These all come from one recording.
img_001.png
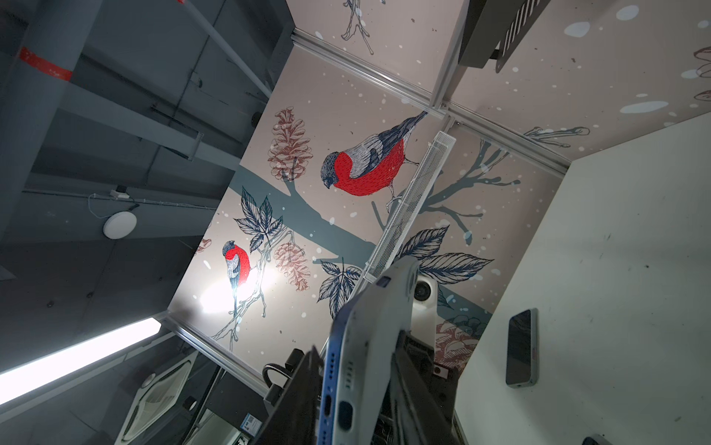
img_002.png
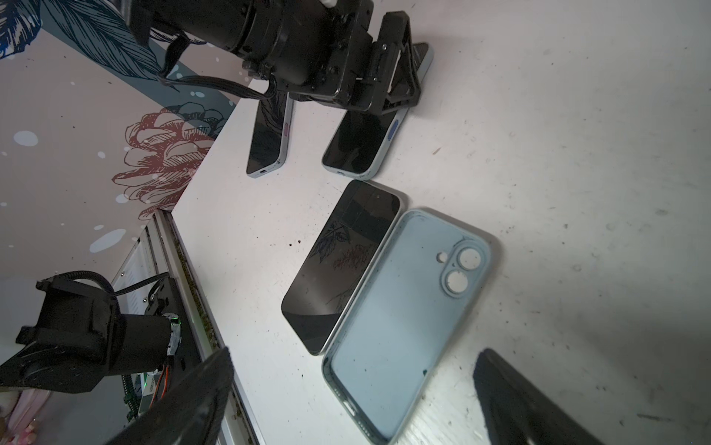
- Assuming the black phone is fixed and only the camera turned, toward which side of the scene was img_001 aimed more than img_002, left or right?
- left
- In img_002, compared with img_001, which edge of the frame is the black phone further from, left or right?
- right
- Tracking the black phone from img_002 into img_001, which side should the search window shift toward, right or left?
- right
